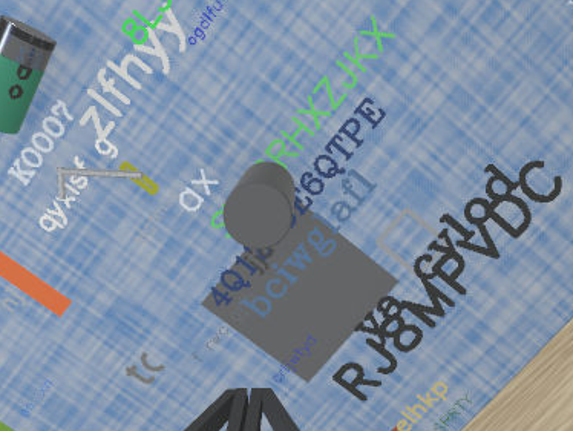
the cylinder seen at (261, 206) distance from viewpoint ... 0.254 meters
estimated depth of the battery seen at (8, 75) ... 0.286 meters
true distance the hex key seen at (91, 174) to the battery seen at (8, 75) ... 0.060 meters
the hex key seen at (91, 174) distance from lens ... 0.317 meters
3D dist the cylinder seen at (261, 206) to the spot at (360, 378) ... 0.144 meters
